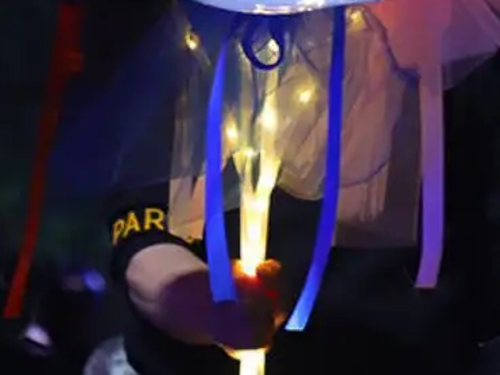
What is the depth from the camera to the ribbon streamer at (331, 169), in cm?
546.4
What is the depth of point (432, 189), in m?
5.561
